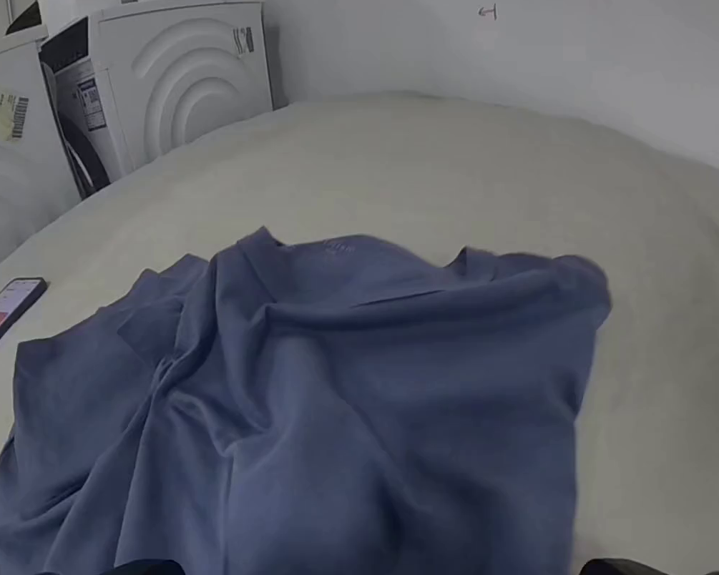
Compute the depth of the point at (617,428) in camera coordinates.
Around 6.4 inches.
How far away from the viewer does the point at (133,402) sit?
Around 7.3 inches.
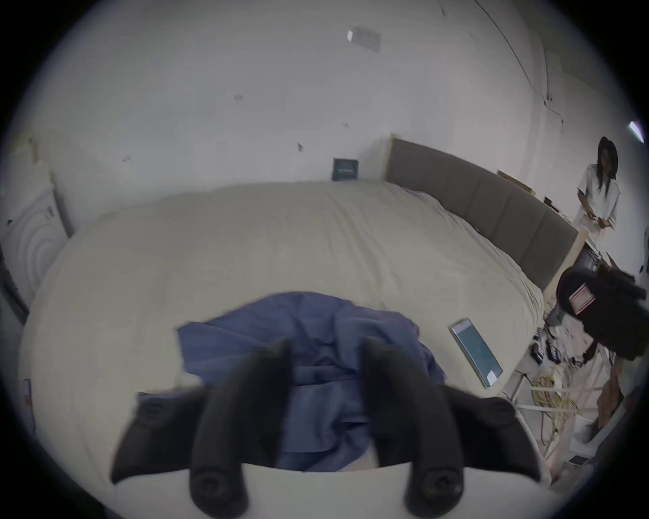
Compute the depth of the point at (170,219) in camera coordinates.
Around 21.7 inches.
How far away from the viewer does the point at (421,174) sit?
Around 35.4 inches.
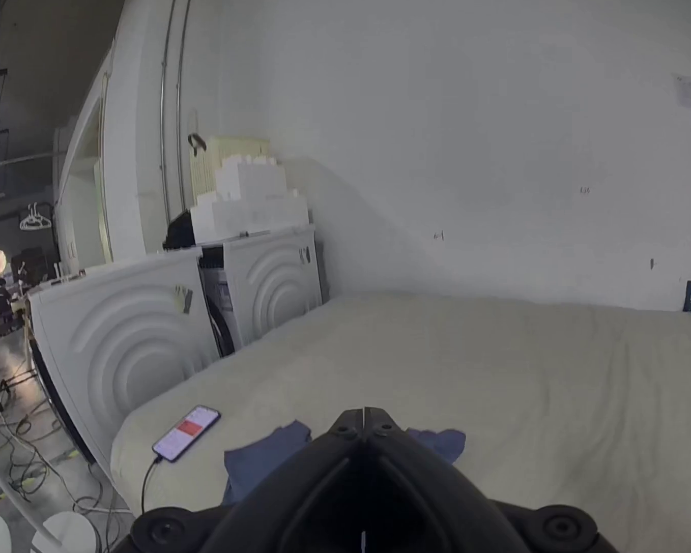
Compute the depth of the point at (357,220) in camera coordinates.
Around 56.5 inches.
How far away from the viewer does the point at (376,169) sit?
Around 52.1 inches.
